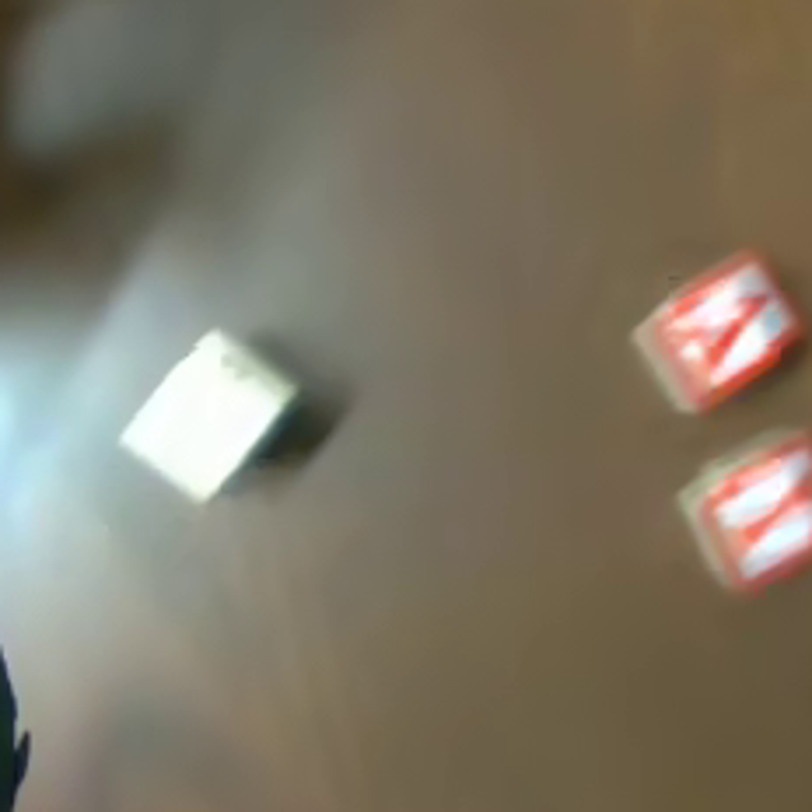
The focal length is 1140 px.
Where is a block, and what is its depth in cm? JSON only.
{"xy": [722, 327], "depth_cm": 32.9}
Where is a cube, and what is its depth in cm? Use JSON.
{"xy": [761, 502], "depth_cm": 32.5}
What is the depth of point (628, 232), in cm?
36.1
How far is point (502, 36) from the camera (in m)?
0.364
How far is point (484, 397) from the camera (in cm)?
35.3
